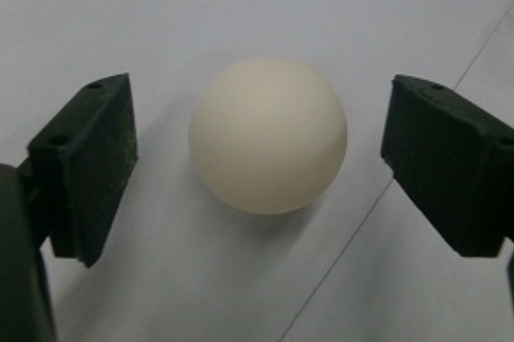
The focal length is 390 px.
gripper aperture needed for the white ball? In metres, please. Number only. 0.037
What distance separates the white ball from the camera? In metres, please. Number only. 0.082
